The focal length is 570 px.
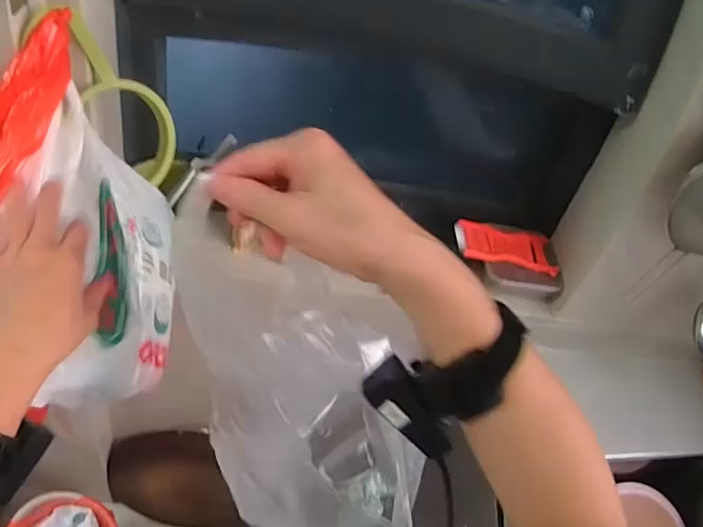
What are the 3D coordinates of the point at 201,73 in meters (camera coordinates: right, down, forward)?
(-0.243, -0.330, 0.916)

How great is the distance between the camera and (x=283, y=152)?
30.6 cm

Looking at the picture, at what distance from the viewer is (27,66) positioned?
37.7cm

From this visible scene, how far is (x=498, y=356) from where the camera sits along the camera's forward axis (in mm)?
306

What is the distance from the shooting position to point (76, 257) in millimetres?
374

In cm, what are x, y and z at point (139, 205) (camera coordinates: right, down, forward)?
(-19.2, -5.4, 48.9)

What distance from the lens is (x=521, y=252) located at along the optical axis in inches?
32.83

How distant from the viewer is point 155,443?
1182 mm

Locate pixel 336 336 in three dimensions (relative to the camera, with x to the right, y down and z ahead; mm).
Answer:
(-10, 53, 415)

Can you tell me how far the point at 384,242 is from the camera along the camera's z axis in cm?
30.0

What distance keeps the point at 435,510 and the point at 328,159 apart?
752mm

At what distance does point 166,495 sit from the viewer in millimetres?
1240

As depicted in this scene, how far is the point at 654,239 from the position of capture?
68.5 cm
